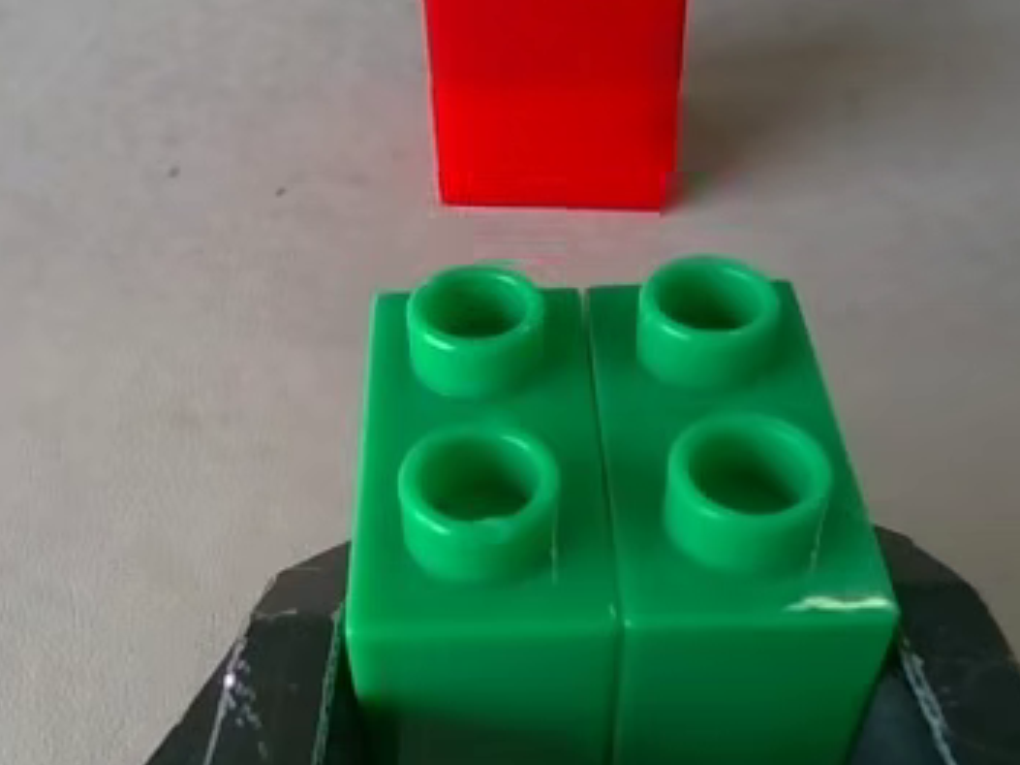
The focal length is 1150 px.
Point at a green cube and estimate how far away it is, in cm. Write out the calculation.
Pixel: (483, 626)
Opposite edges: (355, 532), (608, 532)
Apparent size = 608 - 355 = 253 px
Real size ~ 1.6 cm
Distance from the camera = focal length * real size / apparent size = 1150 * 1.6 / 253 = 7.3 cm
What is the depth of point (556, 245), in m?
0.148
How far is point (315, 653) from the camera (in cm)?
7.5
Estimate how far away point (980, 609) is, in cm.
7.5
